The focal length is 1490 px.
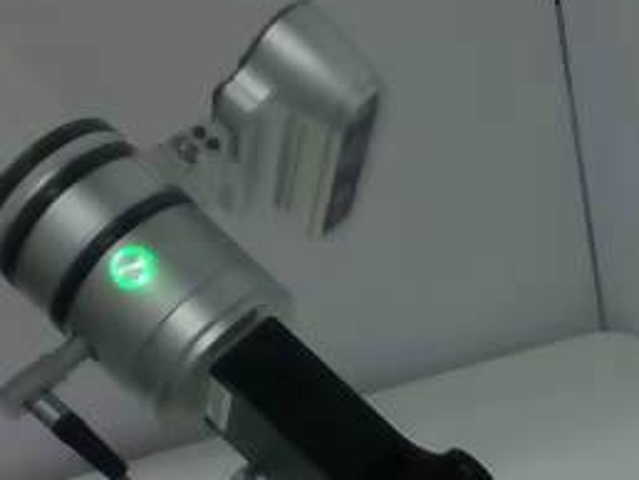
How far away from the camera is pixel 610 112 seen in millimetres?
883

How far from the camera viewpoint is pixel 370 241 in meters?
0.906

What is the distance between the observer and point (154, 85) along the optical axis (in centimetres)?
85.2

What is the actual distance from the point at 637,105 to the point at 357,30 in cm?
16.7

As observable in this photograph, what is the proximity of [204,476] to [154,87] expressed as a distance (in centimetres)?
21.8

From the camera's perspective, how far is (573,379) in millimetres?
876

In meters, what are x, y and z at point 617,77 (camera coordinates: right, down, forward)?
(0.172, -0.094, 0.863)

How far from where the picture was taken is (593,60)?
886 mm

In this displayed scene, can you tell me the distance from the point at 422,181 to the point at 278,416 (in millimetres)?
528

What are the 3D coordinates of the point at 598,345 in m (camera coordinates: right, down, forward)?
(0.176, 0.066, 0.934)

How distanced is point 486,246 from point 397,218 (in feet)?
0.204

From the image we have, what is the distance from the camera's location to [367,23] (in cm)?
87.8

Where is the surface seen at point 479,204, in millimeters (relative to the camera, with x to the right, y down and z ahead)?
(98, -22, 921)

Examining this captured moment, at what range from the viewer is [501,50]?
2.968 ft

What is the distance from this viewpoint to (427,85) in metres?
0.896

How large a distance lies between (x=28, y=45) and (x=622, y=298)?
385mm

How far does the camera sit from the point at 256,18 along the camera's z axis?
86.1cm
